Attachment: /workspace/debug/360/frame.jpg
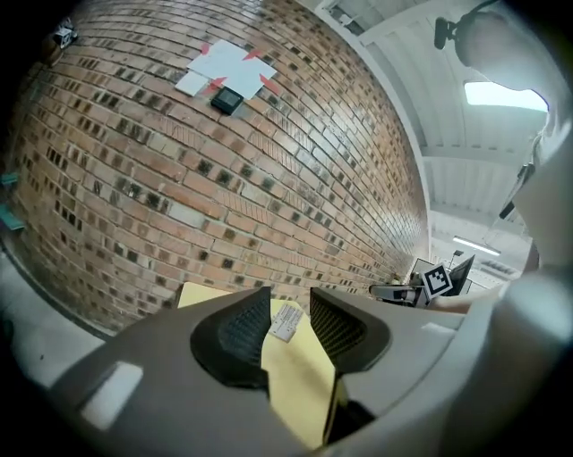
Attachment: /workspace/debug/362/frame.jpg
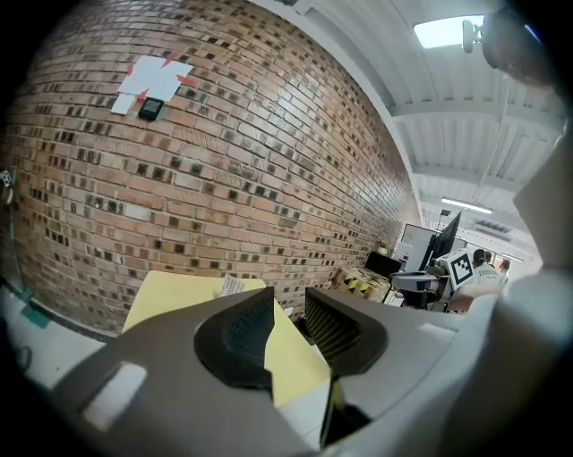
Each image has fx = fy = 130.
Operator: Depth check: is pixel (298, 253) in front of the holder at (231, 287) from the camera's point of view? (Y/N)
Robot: N
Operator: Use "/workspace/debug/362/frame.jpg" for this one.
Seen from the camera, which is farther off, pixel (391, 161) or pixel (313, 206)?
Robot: Pixel (391, 161)
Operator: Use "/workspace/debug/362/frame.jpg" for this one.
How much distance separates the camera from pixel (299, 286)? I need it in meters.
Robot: 1.001 m
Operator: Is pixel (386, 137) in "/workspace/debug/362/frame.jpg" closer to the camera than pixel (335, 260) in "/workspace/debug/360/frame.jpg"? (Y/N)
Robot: N
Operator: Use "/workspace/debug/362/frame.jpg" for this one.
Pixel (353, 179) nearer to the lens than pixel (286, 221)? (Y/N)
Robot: N
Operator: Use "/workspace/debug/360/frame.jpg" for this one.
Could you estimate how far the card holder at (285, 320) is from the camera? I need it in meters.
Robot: 0.448 m
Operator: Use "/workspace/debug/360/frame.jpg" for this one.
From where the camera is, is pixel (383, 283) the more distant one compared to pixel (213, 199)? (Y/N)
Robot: Y
